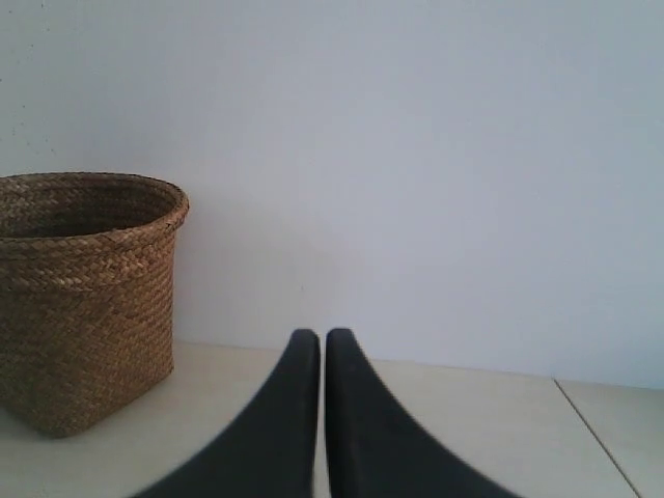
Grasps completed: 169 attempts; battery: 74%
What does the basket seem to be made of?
Woven plant fibre, like wicker
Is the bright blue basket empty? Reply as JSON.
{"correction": "The basket is brown, not bright blue", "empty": "can't tell, its bottom is out of view"}
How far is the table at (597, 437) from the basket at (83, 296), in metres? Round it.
0.61 metres.
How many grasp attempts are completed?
169 grasp attempts are completed.
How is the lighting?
Soft and rather dim
